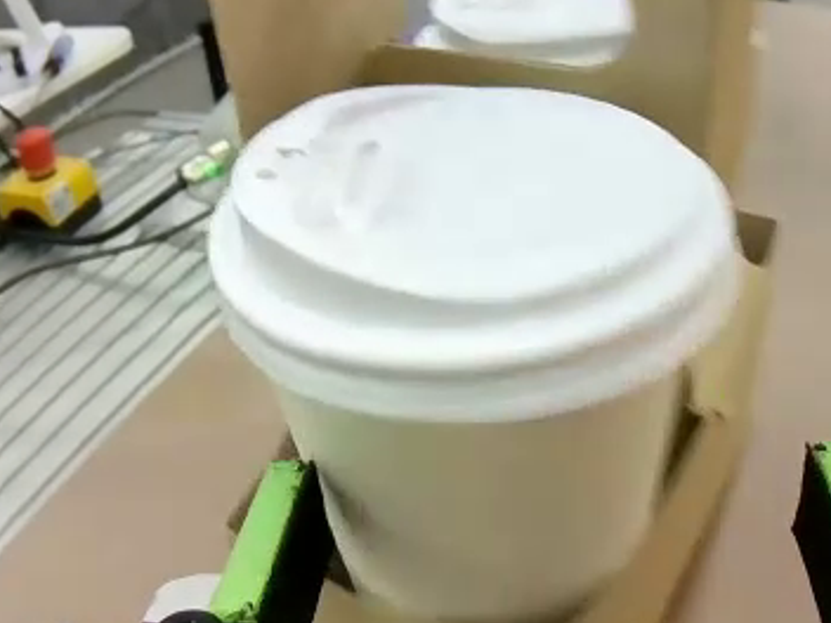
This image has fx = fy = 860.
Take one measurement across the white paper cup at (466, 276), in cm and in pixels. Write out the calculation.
True size ≈ 9.9 cm
Endpoints: (354, 573), (537, 92)
Apparent size = √((537 - 354)² + (573 - 92)²) = 515 px
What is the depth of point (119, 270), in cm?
70.5
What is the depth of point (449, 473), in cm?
12.6
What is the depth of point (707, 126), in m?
0.174
